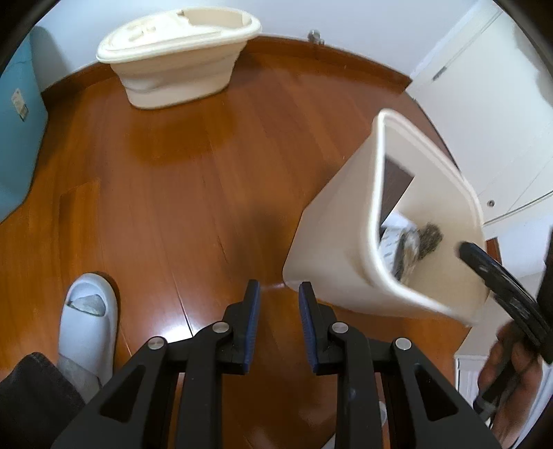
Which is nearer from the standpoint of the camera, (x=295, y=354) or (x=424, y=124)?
(x=295, y=354)

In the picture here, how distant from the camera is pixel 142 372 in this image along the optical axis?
53 mm

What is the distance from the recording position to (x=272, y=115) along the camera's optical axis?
1.440 feet

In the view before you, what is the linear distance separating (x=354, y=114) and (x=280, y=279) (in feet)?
1.760

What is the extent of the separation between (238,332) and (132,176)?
0.366 m

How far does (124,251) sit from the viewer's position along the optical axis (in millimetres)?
276

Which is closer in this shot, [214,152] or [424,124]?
[214,152]

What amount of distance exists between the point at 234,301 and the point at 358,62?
97.9 centimetres

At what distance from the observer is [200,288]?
0.300 metres

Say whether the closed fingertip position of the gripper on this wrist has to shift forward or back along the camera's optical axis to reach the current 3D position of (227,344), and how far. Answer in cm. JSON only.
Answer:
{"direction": "back", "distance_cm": 5.6}

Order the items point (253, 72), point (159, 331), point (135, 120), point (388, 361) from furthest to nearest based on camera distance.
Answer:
point (253, 72)
point (135, 120)
point (159, 331)
point (388, 361)

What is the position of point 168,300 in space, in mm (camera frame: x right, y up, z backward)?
(-162, -102, -280)

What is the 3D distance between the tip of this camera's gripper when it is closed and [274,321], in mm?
216

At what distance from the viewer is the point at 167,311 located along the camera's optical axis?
0.275 m

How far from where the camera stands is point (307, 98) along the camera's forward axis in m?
0.499

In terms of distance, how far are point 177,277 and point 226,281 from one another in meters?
0.079

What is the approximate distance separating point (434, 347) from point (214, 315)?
583 millimetres

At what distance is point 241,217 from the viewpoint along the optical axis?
0.350m

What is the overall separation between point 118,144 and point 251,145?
284 mm

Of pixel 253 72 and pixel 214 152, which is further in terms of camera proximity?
pixel 253 72

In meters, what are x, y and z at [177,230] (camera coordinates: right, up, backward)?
(-0.157, 0.004, -0.314)

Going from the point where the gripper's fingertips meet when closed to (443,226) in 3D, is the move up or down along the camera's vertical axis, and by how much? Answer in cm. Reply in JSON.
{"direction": "up", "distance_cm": 4.5}

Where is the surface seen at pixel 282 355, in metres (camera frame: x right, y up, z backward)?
(0.011, -0.201, -0.306)

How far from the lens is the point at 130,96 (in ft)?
0.945

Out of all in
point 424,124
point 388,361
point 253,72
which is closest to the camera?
point 388,361

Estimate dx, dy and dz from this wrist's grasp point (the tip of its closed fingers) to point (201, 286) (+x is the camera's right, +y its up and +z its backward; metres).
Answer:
(-0.113, -0.047, -0.171)

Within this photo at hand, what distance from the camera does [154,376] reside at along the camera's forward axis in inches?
1.97
